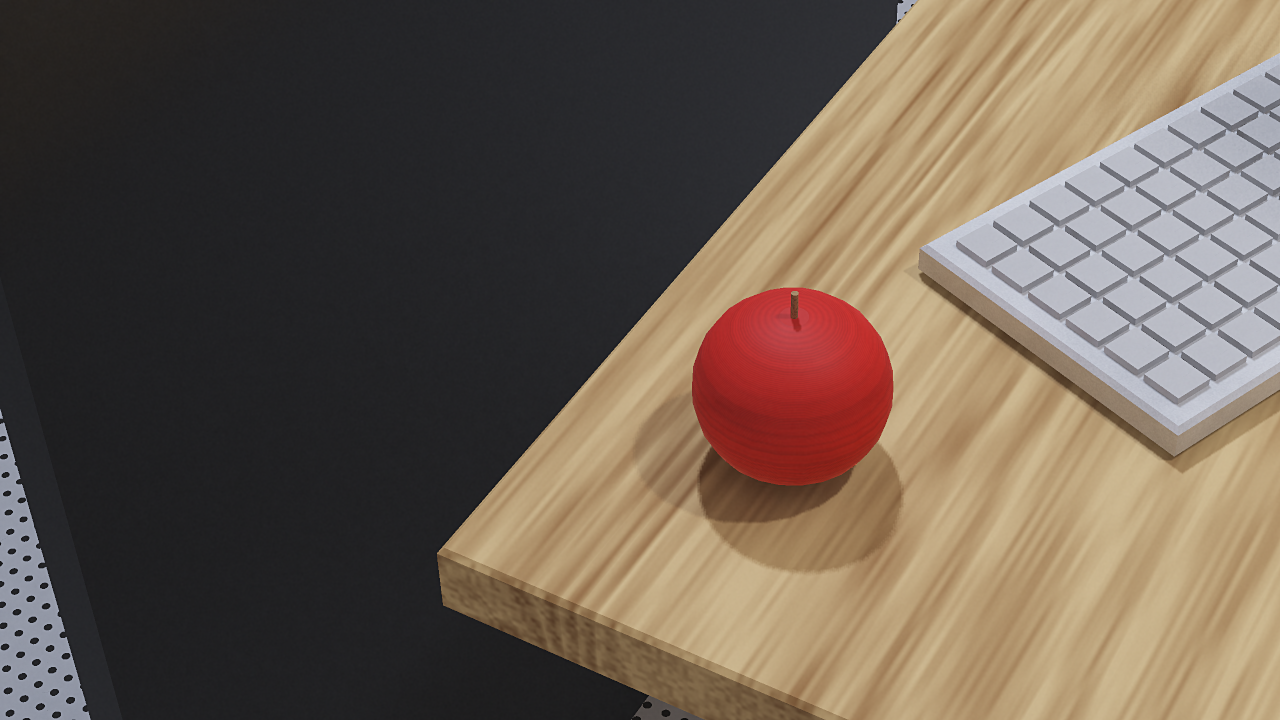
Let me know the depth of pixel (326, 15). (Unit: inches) 36.0
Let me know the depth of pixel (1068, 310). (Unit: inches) 32.7
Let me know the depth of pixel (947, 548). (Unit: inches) 30.2
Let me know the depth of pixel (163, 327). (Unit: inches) 34.9
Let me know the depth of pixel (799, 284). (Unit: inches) 34.2
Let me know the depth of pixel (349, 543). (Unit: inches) 42.3
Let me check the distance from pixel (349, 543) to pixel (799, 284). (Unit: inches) 12.1
